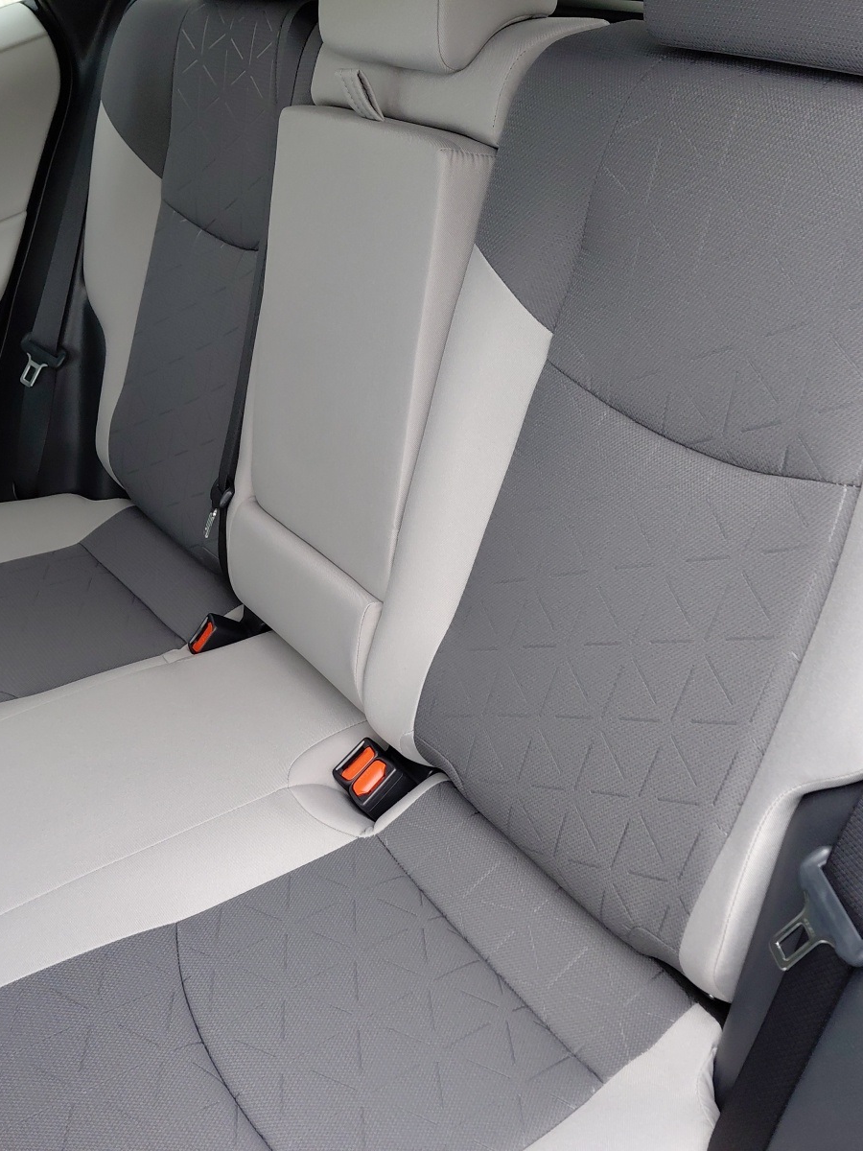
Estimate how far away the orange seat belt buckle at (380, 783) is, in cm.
103.4
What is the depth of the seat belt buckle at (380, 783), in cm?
103.4
